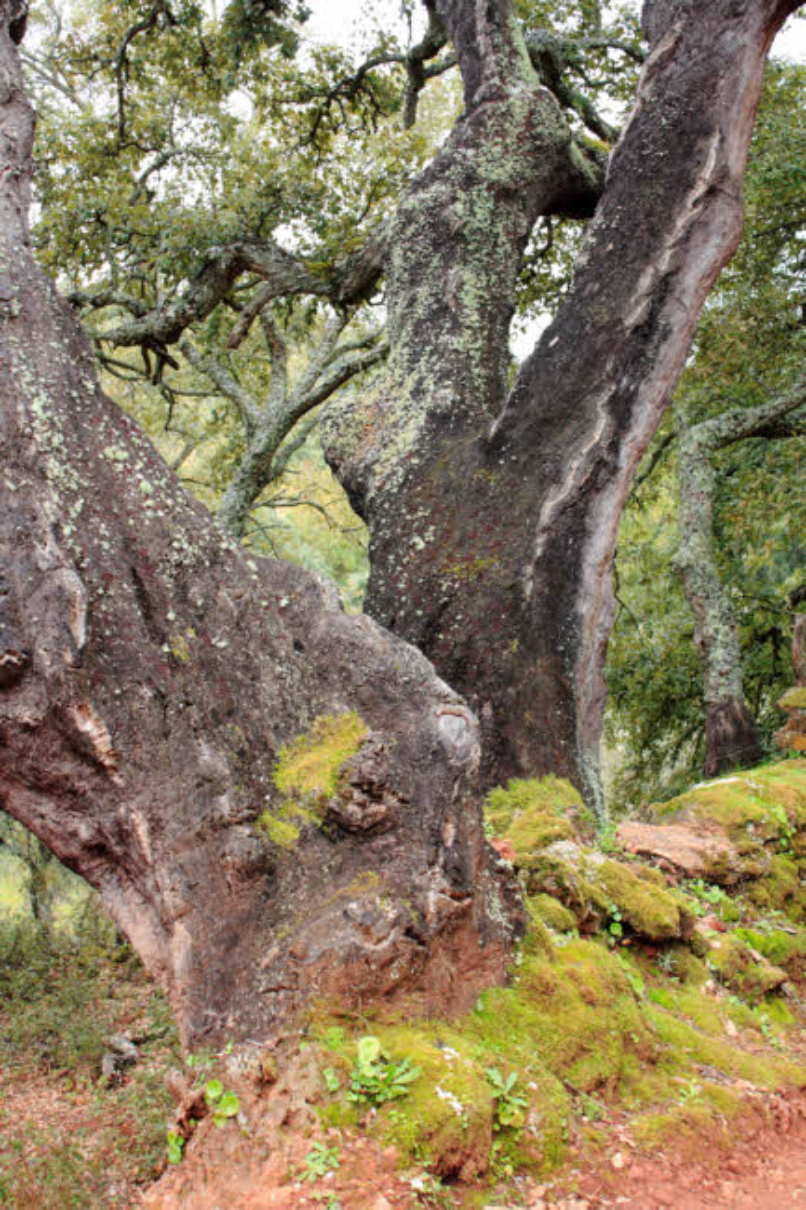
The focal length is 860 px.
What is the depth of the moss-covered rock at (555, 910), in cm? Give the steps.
Edge pixels: (530, 895), (573, 931)
Physical size ≈ 22.3 cm
Size in pixels = sqrt((573 - 530)^2 + (931 - 895)^2) = 56 px
Distance = focal length * physical size / size in pixels = 860 * 22.3 / 56 = 342.5 cm
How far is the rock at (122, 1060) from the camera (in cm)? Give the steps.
Edge pixels: (114, 1036), (114, 1084)
Physical size ≈ 22.8 cm
Size in pixels = 1084 - 1036 = 48 px
Distance = focal length * physical size / size in pixels = 860 * 22.8 / 48 = 408.5 cm
